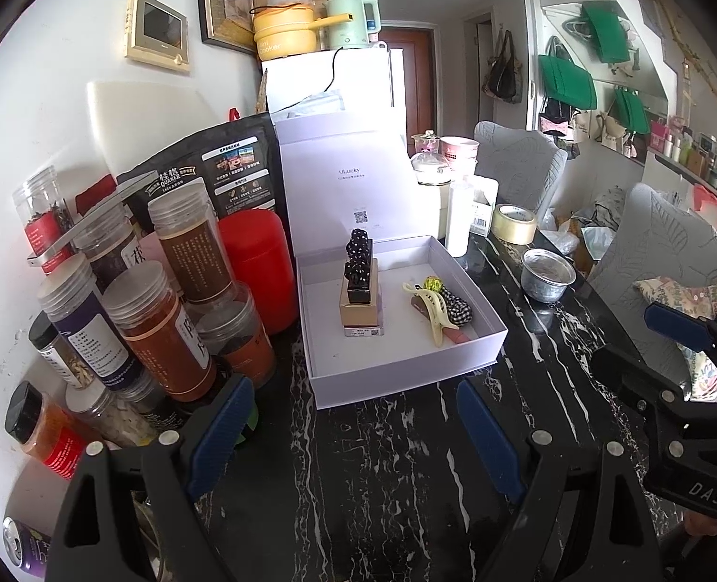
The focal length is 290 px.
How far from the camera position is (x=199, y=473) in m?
0.06

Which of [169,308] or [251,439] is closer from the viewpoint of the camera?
[169,308]

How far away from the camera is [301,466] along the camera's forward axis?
0.25 metres

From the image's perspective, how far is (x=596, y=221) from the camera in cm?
146.0

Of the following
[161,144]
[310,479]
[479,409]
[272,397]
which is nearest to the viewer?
[479,409]

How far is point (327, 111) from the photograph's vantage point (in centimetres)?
56.2

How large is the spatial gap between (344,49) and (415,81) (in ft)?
10.15

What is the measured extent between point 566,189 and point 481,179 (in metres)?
1.98

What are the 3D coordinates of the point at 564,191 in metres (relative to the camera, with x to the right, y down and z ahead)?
(1.650, -0.809, 1.797)

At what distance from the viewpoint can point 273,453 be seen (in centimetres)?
25.8

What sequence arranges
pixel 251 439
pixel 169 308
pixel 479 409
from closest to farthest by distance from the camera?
pixel 479 409, pixel 169 308, pixel 251 439

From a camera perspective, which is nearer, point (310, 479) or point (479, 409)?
point (479, 409)

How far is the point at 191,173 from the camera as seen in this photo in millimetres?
327

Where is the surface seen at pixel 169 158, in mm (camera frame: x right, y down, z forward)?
(-252, -180, 299)

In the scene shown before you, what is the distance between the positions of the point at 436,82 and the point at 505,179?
3236 mm

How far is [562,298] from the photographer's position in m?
0.41

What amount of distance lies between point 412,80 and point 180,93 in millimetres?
3700

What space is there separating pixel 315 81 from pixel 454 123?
277.2cm

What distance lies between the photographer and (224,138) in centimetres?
33.8

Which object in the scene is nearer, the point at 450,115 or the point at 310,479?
the point at 310,479

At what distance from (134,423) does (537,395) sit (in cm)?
47.0

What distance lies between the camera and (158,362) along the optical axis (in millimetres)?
184

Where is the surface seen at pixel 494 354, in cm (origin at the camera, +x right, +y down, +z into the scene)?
(16.4, 7.5, 31.6)
